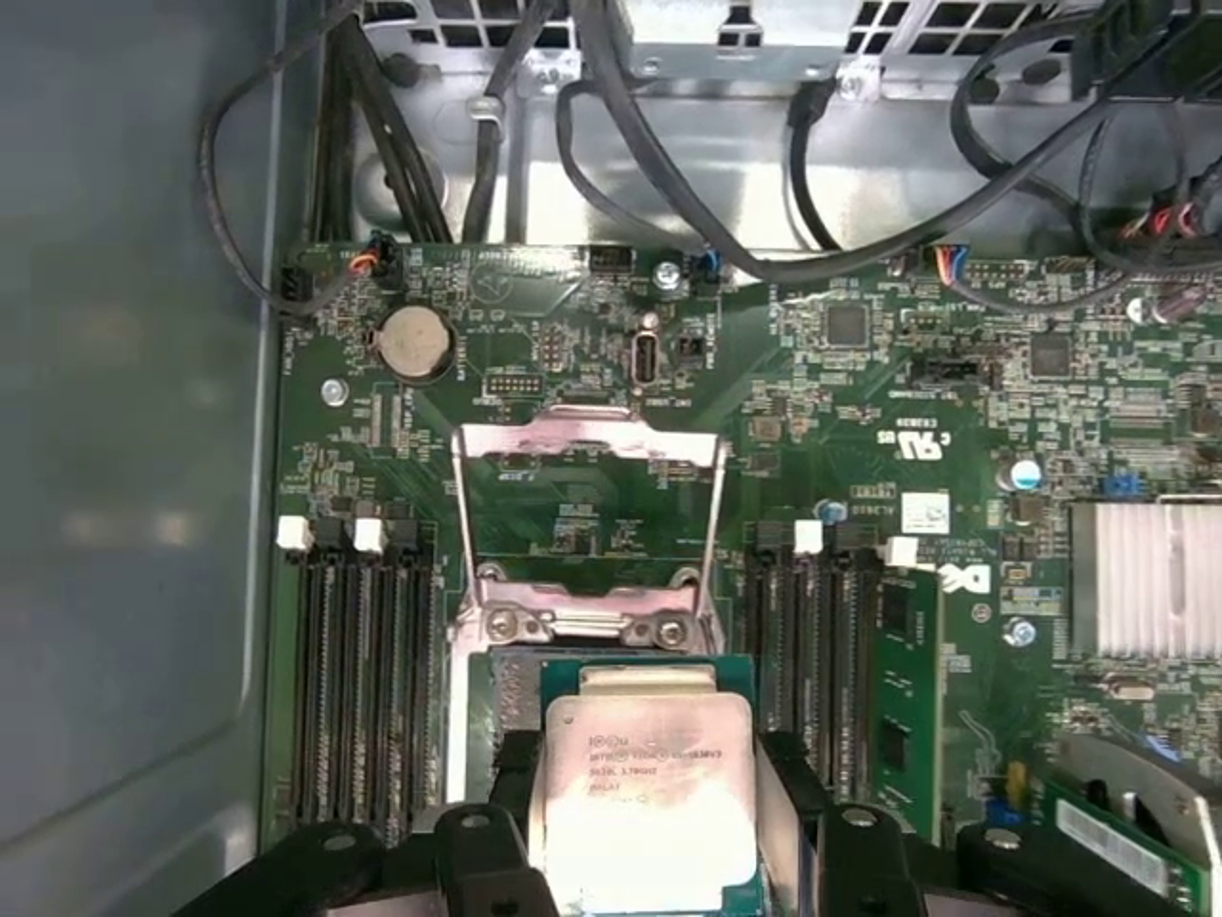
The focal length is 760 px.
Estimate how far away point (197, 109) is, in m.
0.18
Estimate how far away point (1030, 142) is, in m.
0.23
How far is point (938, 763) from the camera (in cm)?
17.6
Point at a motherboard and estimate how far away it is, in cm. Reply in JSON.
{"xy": [927, 449], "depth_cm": 21.4}
